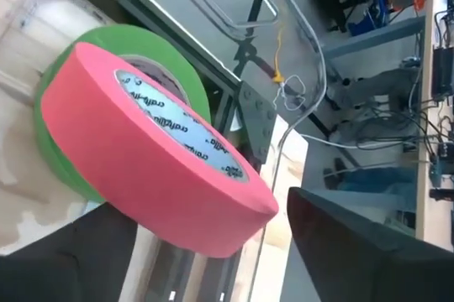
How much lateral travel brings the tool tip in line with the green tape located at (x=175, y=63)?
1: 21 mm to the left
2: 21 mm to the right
1: 21 mm to the left
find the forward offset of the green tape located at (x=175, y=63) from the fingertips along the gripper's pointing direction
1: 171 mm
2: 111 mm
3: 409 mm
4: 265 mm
2: 111 mm
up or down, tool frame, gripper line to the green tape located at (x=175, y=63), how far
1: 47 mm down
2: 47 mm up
2: 47 mm up
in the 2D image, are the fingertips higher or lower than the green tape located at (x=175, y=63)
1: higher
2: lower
2: lower
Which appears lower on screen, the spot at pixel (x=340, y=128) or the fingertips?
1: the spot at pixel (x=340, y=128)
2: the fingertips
2: the fingertips
